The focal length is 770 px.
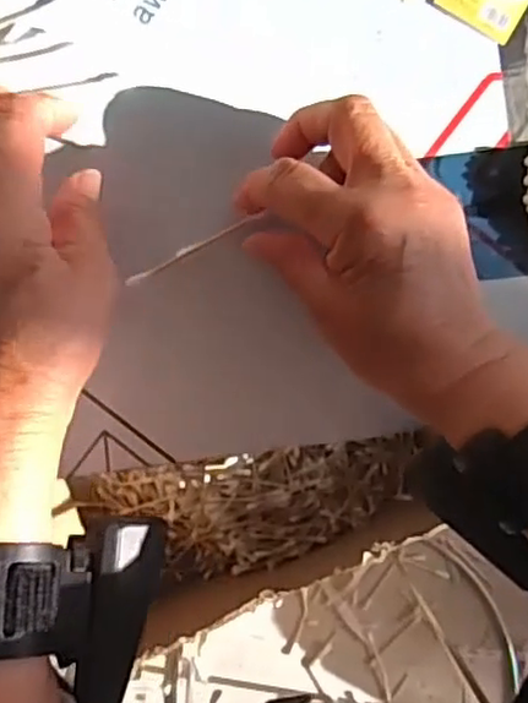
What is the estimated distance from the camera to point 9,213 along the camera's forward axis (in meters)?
0.266

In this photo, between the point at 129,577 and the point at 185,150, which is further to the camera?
the point at 185,150

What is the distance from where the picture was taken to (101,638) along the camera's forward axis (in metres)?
0.296

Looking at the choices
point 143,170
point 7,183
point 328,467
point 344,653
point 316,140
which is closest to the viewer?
point 7,183

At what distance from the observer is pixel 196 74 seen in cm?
34.8

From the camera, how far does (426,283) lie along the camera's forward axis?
0.953 ft

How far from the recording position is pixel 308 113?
1.056 ft

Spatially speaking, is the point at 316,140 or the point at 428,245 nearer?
the point at 428,245

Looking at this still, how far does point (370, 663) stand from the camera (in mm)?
821

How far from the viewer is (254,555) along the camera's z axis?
0.734 m

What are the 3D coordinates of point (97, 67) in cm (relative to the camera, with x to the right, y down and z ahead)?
(-7.6, -12.9, 34.2)

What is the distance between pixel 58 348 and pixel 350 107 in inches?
5.82

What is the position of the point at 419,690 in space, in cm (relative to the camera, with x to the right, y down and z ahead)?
(15.9, 34.5, 82.4)

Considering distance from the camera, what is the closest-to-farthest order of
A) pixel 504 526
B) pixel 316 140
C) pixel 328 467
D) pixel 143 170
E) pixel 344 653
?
pixel 504 526 → pixel 316 140 → pixel 143 170 → pixel 328 467 → pixel 344 653

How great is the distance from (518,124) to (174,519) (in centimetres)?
51.6

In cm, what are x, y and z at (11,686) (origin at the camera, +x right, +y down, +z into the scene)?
(-8.1, 10.7, 25.9)

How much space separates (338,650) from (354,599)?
0.178 ft

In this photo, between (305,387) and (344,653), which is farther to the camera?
(344,653)

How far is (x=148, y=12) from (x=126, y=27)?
1.2 centimetres

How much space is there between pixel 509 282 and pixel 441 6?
133mm

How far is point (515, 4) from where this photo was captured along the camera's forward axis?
0.350m

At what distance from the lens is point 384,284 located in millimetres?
288

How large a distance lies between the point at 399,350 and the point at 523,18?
18.1 cm
